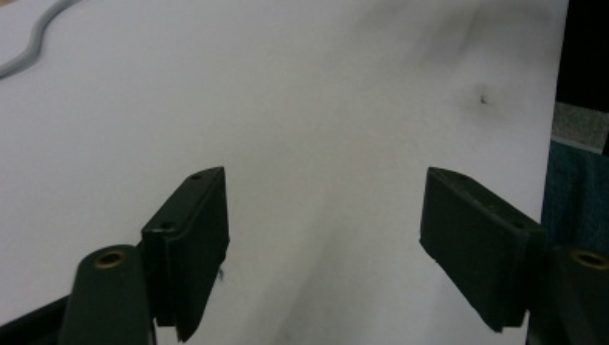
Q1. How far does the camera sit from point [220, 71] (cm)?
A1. Somewhere near 27.6 cm.

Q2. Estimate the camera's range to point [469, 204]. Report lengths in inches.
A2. About 3.1 in.

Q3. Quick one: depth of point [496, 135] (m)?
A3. I'd say 0.234 m.

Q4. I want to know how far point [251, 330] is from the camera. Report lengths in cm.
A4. About 15.1 cm.

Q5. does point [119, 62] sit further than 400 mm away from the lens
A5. No

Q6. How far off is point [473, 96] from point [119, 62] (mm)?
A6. They're about 293 mm apart.

